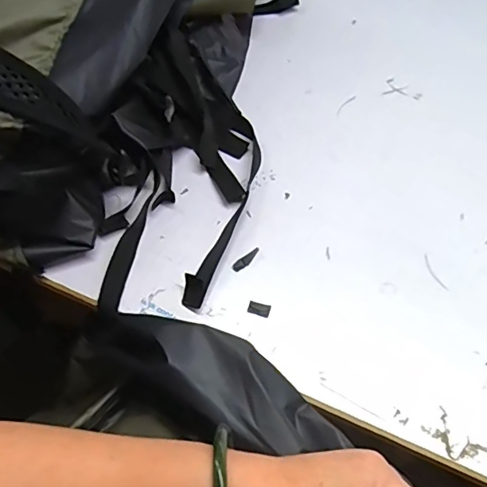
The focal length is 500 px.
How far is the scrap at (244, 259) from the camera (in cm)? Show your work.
Edges: (232, 268), (259, 250)
Physical span ≈ 3.1 cm
Apparent span = √((259 − 232)² + (268 − 250)²) = 32 px
Depth = focal length × physical span / apparent span = 500 × 3.1 / 32 = 48.4 cm
